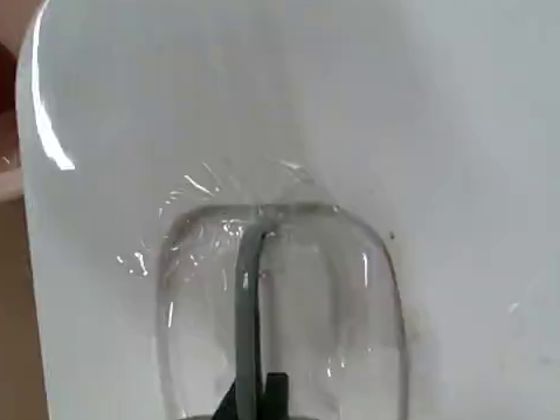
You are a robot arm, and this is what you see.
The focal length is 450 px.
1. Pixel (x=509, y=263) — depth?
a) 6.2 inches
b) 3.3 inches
a
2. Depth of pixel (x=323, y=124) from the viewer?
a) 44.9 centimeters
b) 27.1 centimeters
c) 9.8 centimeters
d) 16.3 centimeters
d
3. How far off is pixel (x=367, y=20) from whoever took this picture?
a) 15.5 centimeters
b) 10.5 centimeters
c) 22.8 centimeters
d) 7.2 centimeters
a
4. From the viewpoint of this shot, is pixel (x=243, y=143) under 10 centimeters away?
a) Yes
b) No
b
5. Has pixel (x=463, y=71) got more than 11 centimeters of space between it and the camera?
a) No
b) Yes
b
